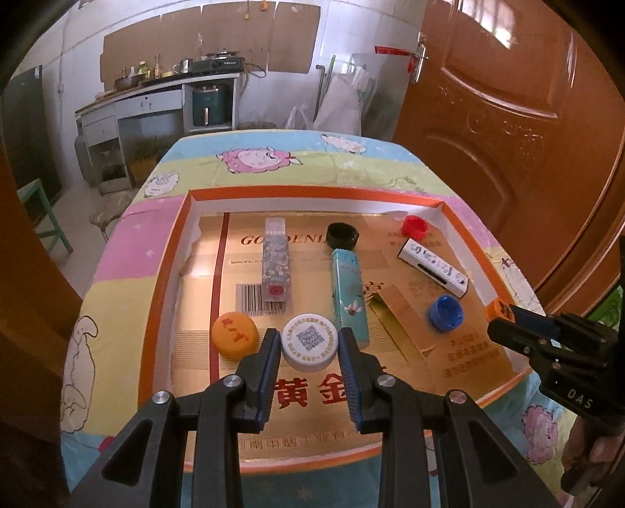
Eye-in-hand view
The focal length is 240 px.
Which object lies further away from the lens, pixel (310, 467) or pixel (353, 276)?
Pixel (353, 276) is the farther one.
Which object lies further away from the lens, pixel (133, 344) or pixel (218, 143)?
Pixel (218, 143) is the farther one.
Which object lies further away from the lens, pixel (159, 137) or pixel (252, 280)?
Pixel (159, 137) is the farther one.
What is the Euclidean distance between pixel (252, 280) and pixel (353, 276), in centimeters? No need to be exact.
My estimate is 8 cm.
How much distance lies between pixel (138, 258) and pixel (218, 143), point to point, in centimeters? No need to be exact.
Roughly 30 cm in a straight line.
